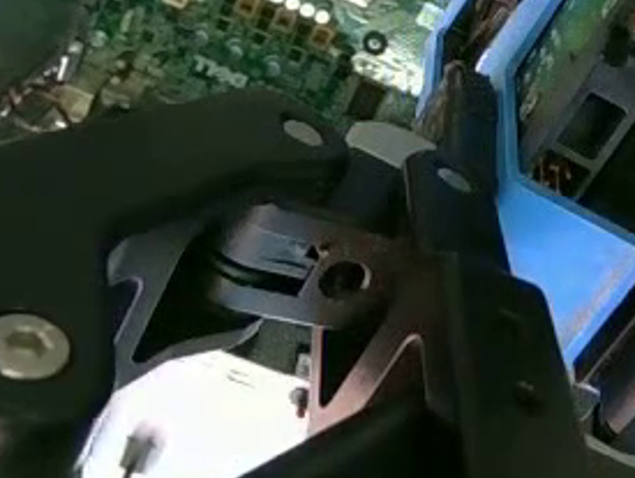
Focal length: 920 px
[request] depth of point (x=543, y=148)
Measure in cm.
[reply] 14 centimetres
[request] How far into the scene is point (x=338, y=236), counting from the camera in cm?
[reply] 11 centimetres
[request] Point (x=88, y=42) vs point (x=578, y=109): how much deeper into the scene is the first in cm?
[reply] 32 centimetres
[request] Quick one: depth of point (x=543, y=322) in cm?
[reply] 9 centimetres
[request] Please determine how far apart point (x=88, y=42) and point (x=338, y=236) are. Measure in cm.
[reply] 38 centimetres
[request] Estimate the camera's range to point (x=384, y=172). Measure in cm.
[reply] 12 centimetres
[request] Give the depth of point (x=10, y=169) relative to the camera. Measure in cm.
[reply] 9 centimetres
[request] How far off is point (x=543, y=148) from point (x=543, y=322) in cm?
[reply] 5 centimetres
